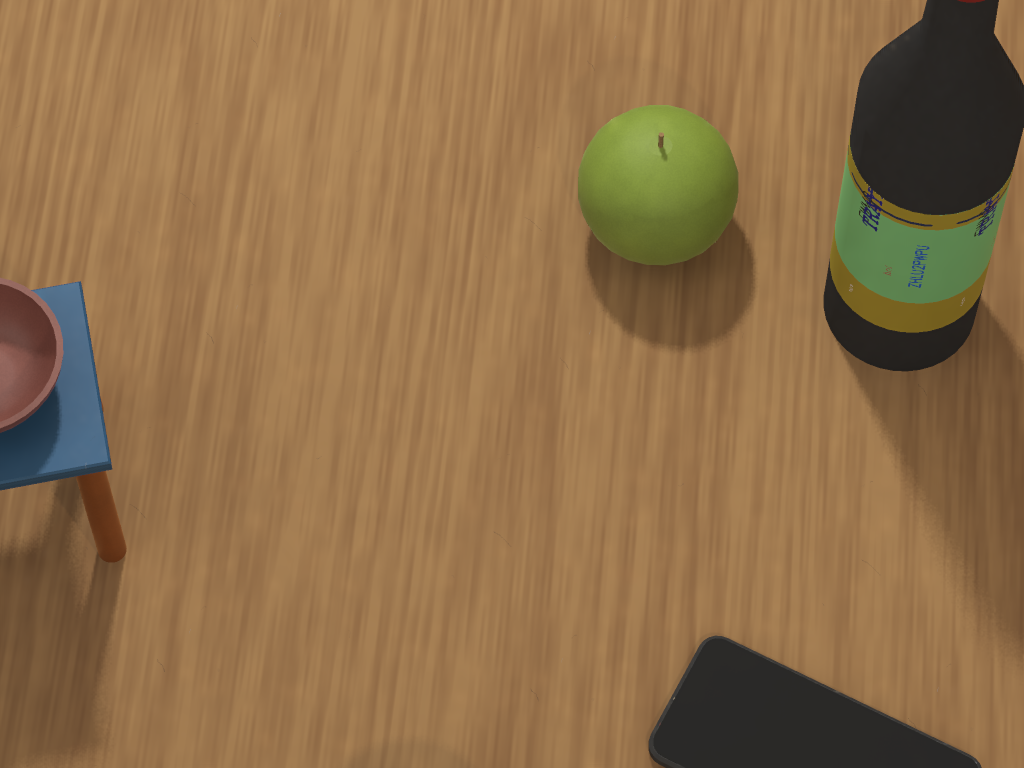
- the spot at (790, 756) distance to camera: 1.45 metres
- the spot at (841, 696) depth estimate: 1.46 metres
- spatial distance the spot at (1022, 508) to the spot at (22, 391): 0.48 metres
- depth reading for the spot at (186, 253): 1.58 metres
